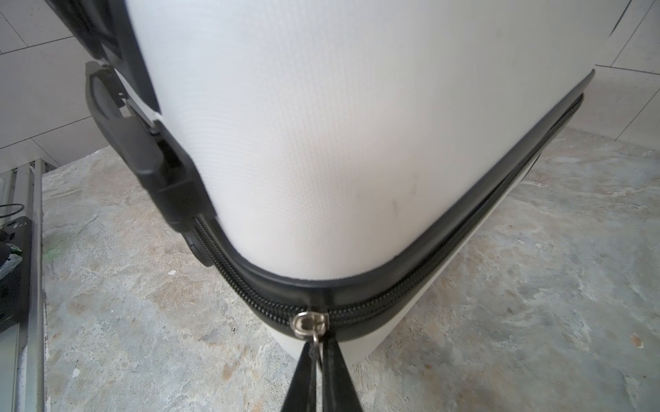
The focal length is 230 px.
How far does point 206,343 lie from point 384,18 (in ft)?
0.862

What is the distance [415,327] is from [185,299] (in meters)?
0.240

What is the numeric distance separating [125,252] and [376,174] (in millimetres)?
377

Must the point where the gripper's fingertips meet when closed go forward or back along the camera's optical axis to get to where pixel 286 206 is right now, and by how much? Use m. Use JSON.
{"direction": "back", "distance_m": 0.035}

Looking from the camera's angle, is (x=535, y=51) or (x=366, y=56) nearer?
(x=366, y=56)

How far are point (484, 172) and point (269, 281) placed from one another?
9.8 centimetres

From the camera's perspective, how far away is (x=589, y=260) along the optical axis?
23.6 cm

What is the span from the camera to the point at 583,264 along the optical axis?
0.233m

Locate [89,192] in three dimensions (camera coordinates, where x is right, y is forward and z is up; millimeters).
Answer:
(-411, 410, 41)

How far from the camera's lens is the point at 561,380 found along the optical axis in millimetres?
177

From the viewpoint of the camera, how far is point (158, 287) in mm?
268

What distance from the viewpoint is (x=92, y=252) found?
0.316 metres

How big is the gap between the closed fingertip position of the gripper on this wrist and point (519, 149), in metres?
0.130

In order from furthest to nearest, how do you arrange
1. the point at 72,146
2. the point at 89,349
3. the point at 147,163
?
1. the point at 72,146
2. the point at 89,349
3. the point at 147,163

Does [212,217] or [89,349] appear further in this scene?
[89,349]

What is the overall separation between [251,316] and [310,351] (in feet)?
0.576

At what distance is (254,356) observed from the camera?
21.1 centimetres

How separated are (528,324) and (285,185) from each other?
261 mm

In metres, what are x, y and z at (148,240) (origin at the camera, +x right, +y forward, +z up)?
(-0.239, 0.319, -0.031)

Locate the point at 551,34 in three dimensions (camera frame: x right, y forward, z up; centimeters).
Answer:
(8.2, 8.2, 6.0)

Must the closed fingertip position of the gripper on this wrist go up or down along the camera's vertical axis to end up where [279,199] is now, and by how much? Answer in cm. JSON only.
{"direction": "up", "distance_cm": 5.5}

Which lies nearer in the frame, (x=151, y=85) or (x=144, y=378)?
(x=151, y=85)

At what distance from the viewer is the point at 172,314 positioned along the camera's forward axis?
245mm

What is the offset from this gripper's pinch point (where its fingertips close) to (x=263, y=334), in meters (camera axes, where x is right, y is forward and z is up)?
(-0.056, 0.126, -0.055)

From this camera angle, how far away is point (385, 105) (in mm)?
53

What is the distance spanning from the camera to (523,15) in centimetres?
6.8

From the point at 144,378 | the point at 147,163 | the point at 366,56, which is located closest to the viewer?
the point at 366,56
